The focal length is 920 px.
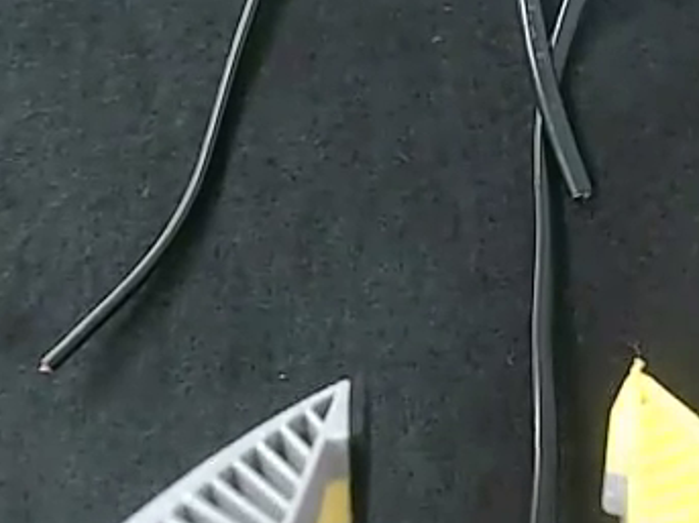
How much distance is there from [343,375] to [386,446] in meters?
0.017

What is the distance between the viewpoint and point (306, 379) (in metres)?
0.187

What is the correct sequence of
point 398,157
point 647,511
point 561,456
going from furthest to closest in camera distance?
1. point 398,157
2. point 561,456
3. point 647,511

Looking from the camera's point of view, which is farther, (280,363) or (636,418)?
(280,363)

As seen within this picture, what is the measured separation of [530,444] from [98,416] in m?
0.087

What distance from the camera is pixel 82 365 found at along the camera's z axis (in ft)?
0.648

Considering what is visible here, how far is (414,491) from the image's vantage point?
6.94 inches

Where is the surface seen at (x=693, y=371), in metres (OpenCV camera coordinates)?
(0.065, 0.021, 0.173)

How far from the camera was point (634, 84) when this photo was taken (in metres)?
0.193

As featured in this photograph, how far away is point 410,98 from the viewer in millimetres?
202

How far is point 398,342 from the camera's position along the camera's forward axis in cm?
18.6

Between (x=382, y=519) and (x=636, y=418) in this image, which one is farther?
(x=382, y=519)

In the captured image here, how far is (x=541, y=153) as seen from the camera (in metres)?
0.191

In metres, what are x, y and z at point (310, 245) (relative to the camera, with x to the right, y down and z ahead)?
(-0.008, -0.003, 0.196)

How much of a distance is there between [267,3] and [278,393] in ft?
0.301

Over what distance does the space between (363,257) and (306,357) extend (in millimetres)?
24

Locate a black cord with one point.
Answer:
(543, 294)

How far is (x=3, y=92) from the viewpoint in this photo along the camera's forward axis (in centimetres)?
22.3
